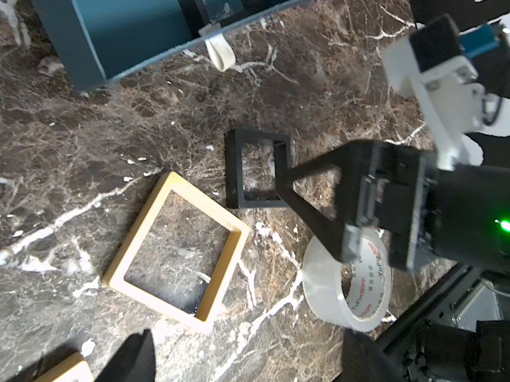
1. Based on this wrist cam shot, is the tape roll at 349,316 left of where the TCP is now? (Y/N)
N
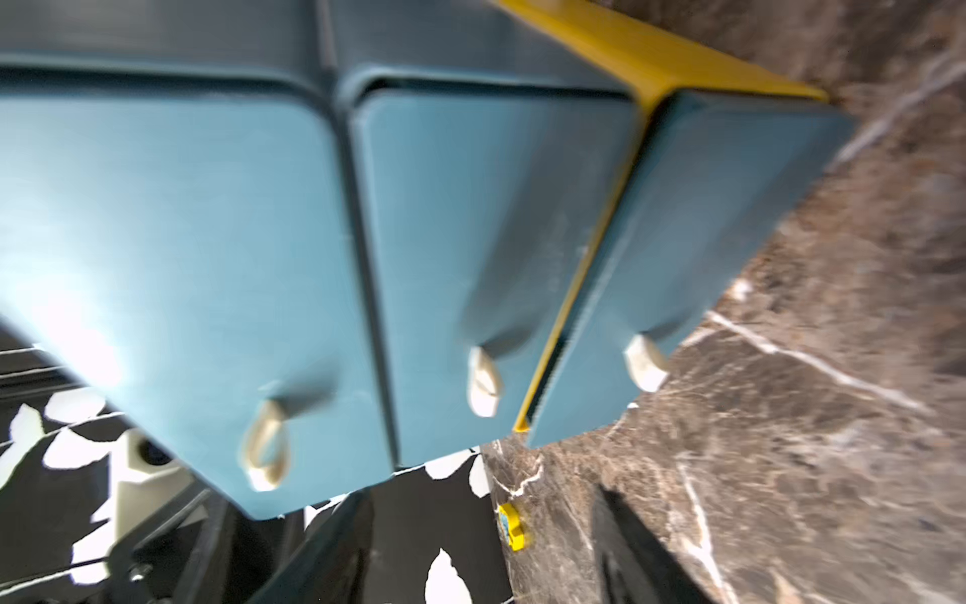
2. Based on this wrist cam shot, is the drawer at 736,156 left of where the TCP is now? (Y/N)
N
